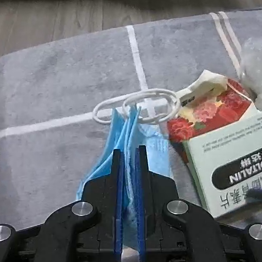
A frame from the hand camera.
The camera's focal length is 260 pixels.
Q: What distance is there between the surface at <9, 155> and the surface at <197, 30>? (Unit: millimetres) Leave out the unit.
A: 255
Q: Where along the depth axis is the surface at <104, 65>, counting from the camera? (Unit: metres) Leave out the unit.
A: 0.273
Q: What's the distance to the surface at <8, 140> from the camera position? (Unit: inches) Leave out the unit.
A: 9.3
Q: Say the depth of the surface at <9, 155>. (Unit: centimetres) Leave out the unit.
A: 23.1
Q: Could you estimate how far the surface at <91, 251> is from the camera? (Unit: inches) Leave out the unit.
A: 2.8
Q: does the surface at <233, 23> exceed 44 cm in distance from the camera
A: No.
